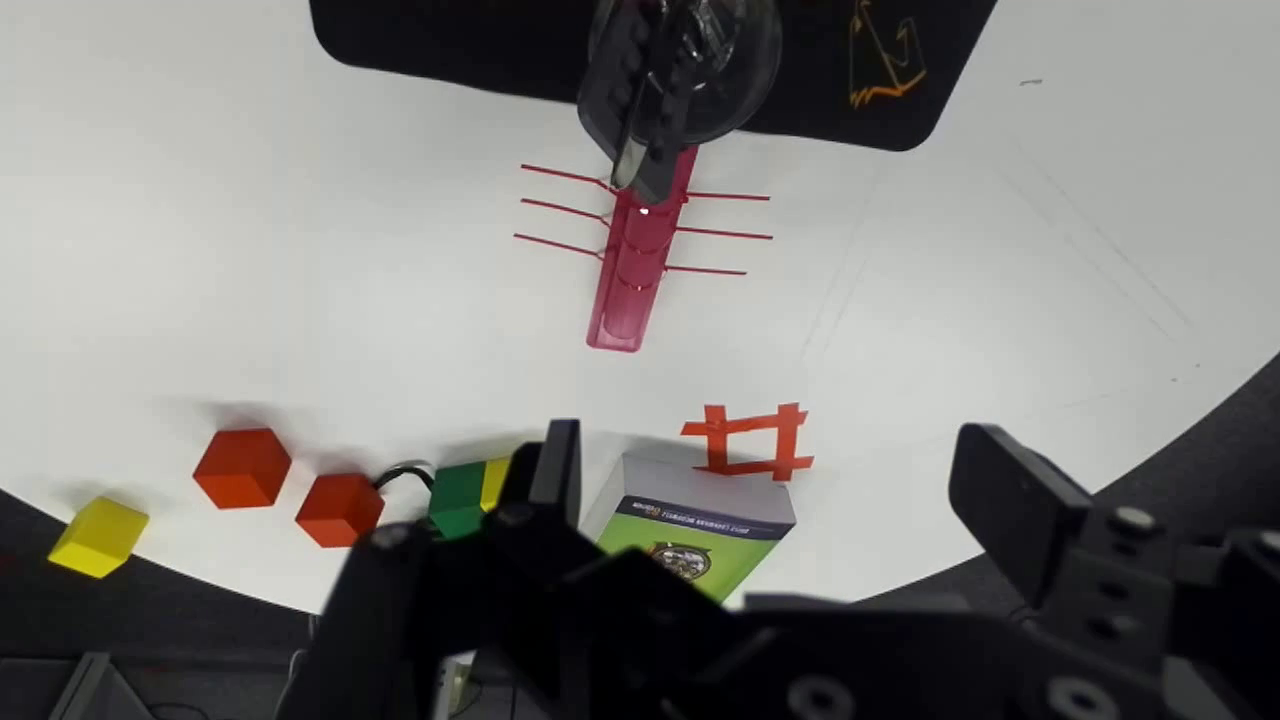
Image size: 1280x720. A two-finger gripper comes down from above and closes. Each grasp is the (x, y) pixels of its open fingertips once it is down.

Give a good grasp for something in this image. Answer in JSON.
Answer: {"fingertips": [[245, 432], [293, 488]]}

